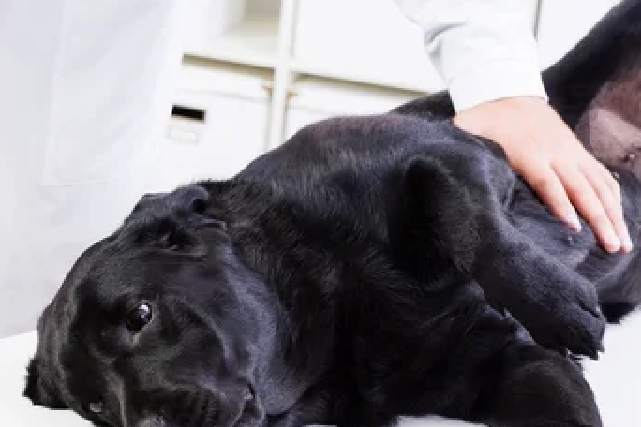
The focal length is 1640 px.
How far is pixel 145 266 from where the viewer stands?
4.02ft

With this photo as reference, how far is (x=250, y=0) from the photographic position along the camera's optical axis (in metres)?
3.94

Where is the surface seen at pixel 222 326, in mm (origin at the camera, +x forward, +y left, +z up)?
(1212, 73, -84)

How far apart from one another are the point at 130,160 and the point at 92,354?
1.72 ft

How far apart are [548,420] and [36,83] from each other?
2.13 feet

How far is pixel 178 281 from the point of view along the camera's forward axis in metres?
1.22

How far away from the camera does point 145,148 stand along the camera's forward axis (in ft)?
5.64

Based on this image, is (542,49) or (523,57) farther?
(542,49)

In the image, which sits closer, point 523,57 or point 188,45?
point 523,57

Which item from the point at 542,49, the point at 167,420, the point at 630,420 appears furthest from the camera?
the point at 542,49

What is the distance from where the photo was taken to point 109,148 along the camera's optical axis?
167 cm

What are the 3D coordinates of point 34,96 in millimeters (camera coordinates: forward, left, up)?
(1625, 284, 117)

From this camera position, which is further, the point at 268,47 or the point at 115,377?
the point at 268,47

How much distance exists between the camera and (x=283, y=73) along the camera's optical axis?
3499mm

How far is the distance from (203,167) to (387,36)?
19.5 inches

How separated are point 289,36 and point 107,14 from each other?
1888 millimetres

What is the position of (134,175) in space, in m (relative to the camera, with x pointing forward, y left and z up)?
(1.71, 0.19, 0.04)

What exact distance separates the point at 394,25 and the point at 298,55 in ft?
0.73

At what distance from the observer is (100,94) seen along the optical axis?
1.64 m

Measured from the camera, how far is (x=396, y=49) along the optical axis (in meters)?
3.43

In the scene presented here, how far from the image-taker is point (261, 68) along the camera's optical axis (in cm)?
362

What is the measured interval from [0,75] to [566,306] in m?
0.64

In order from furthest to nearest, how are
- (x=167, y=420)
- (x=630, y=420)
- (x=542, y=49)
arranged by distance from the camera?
(x=542, y=49) → (x=630, y=420) → (x=167, y=420)
